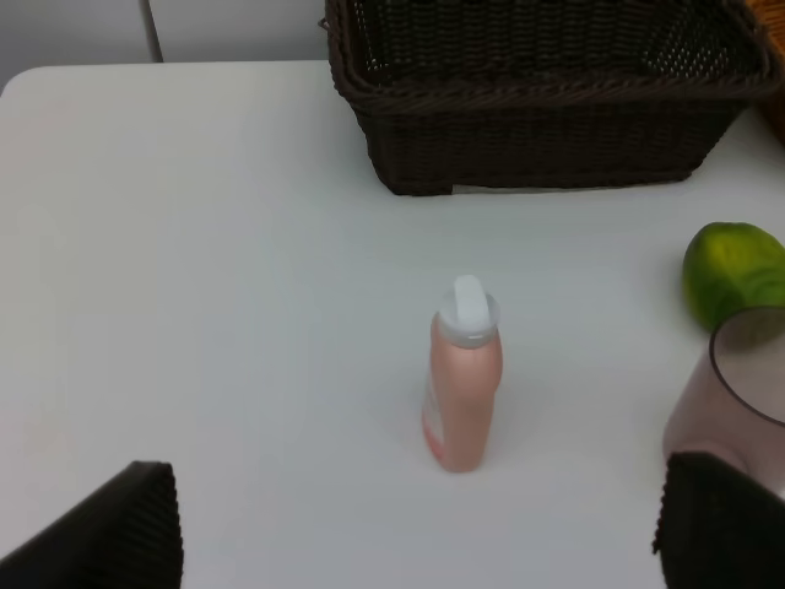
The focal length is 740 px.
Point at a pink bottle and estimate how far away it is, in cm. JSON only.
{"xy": [464, 379], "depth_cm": 34.1}
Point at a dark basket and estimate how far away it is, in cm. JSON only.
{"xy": [475, 92], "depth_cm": 45.1}
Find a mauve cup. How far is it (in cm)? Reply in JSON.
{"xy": [729, 414], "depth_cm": 33.4}
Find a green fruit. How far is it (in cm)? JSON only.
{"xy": [734, 263], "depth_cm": 43.6}
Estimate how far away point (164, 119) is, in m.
0.58
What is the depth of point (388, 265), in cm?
49.7
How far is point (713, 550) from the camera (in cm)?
10.5
